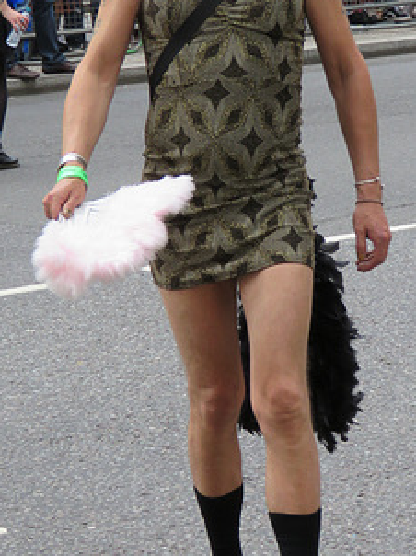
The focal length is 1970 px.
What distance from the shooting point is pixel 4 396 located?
6.65 metres

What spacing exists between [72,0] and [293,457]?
1369cm

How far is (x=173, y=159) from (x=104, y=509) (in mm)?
1467

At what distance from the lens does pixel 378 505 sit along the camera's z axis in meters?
5.30

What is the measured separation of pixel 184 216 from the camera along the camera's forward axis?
13.8 ft

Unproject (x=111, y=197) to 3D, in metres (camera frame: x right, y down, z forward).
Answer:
(-0.20, -0.17, 4.08)

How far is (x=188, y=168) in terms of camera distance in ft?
13.8

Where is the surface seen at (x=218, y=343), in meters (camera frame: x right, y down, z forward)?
(0.02, 0.14, 4.27)

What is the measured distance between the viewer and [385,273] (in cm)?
834

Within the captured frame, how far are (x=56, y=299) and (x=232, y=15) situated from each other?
4.06 m

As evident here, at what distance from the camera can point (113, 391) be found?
261 inches

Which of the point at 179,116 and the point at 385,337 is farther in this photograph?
the point at 385,337

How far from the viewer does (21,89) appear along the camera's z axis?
16.6 metres

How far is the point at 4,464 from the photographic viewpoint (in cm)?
584

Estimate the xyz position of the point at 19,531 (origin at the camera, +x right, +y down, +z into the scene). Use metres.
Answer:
(-0.50, 0.66, 5.23)

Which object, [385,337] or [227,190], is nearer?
[227,190]

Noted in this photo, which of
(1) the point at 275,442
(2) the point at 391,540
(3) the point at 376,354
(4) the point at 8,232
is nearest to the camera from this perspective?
(1) the point at 275,442

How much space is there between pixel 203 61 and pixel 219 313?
54 centimetres

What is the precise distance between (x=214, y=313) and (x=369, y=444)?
175 centimetres

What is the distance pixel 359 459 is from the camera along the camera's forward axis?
5.75 metres

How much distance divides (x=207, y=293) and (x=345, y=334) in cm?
37

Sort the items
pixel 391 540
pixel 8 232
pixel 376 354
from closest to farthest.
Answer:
pixel 391 540, pixel 376 354, pixel 8 232

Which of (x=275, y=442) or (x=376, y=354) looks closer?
(x=275, y=442)
